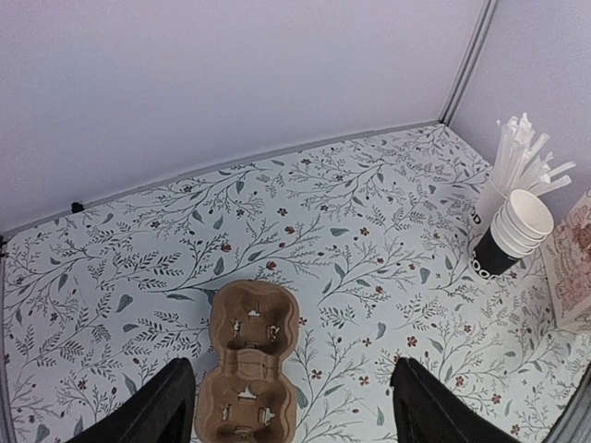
Okay, pixel x=90, y=213 versus pixel x=198, y=21: which one's closer to the camera? Answer: Pixel x=198, y=21
I want to know how far pixel x=545, y=113 is from the camera. Use inches. Answer: 22.9 inches
At what distance from the camera does pixel x=298, y=288 appear? Use inches. Answer: 17.2 inches
Relative to the camera, is pixel x=509, y=389 nearer than pixel x=264, y=137? (yes/no) Answer: Yes
How far away does pixel x=357, y=321 sit from the point where this was shot? Use inches. Answer: 16.3 inches
Taking depth into account, what's the distance between pixel x=198, y=21 and pixel x=298, y=288? Use inches. Answer: 16.4 inches
In three-dimensional space, how far apart are pixel x=357, y=321 and pixel x=264, y=137? Use inches. Answer: 15.6 inches
